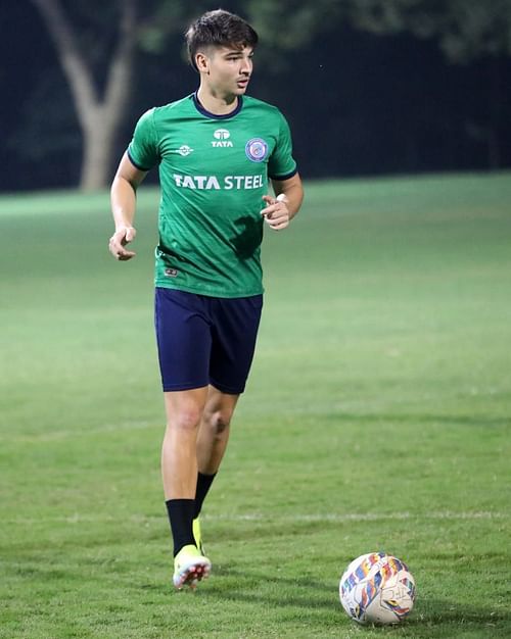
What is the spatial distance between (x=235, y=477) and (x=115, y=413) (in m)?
5.12

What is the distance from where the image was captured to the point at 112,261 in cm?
5350

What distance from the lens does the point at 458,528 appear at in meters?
15.5

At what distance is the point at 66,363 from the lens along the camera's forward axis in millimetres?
29734

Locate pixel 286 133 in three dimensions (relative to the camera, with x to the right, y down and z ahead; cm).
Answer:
(14, -82, 1393)

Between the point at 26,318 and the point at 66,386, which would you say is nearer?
the point at 66,386

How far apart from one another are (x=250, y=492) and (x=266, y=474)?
113 centimetres

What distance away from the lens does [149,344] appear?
105 ft

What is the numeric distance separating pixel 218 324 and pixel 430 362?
14.5 m

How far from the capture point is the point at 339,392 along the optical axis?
25.3m

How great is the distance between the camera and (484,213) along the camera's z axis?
67.1 meters

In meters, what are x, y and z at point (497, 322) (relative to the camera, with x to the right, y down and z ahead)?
(2.54, 0.03, 33.25)

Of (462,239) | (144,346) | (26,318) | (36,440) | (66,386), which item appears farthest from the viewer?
(462,239)

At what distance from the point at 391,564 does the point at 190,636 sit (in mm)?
810

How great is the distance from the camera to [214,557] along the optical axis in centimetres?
1472

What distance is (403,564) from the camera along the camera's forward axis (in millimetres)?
11969

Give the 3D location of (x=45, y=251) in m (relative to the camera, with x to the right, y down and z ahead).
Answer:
(-3.84, -1.24, 57.75)

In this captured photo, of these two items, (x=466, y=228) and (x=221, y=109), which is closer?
(x=221, y=109)

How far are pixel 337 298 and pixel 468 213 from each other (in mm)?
28697

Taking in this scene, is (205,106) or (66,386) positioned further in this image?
(66,386)

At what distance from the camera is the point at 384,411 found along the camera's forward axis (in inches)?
917

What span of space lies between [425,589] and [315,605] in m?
0.58

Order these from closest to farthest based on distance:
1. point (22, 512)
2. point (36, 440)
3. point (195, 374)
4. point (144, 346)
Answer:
point (195, 374)
point (22, 512)
point (36, 440)
point (144, 346)
